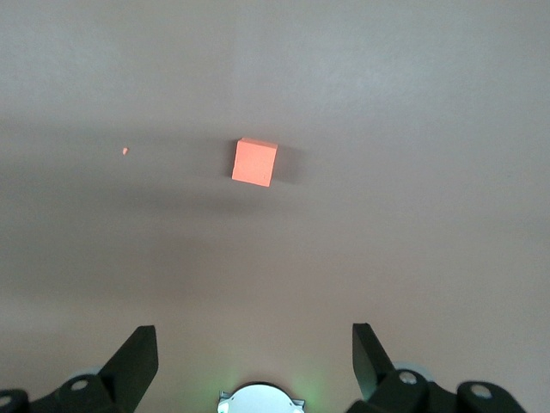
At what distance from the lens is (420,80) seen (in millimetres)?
518

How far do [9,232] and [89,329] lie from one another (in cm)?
24.8

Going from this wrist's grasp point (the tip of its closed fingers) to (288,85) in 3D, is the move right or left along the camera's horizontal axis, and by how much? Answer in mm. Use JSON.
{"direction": "right", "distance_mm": 29}

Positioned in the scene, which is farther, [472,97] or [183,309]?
[183,309]

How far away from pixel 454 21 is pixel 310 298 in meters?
0.520

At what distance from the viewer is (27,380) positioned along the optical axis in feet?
2.446

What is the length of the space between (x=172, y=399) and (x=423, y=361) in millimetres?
554

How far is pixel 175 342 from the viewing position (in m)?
0.694

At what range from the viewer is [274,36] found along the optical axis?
0.508 metres

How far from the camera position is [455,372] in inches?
27.07

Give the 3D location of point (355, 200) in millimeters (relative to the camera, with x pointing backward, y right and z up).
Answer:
(-583, 137, 14)

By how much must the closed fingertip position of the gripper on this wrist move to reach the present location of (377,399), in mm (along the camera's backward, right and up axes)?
(69, 40, 5)

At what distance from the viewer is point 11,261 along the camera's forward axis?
0.650 metres

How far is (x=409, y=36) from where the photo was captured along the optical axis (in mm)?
499

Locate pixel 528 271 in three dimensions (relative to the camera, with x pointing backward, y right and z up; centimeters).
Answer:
(-60.9, 46.6, -11.8)

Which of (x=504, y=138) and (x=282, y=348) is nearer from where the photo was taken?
(x=504, y=138)

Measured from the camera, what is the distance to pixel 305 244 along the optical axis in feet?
2.010

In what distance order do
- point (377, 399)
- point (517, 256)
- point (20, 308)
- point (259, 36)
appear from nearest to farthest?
point (377, 399) < point (259, 36) < point (517, 256) < point (20, 308)

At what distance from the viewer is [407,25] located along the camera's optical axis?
0.495 metres

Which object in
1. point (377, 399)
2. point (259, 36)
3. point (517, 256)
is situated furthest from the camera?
point (517, 256)

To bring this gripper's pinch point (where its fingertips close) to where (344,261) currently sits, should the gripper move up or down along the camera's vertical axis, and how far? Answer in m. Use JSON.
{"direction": "down", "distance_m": 0.039}

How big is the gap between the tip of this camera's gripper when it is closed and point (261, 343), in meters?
0.567

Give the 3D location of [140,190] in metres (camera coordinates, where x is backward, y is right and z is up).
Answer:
(-0.594, -0.245, 0.031)

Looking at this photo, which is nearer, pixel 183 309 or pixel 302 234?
pixel 302 234

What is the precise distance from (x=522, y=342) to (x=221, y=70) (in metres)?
0.767

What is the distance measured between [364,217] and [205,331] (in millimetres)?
395

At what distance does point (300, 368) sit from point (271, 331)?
0.111 meters
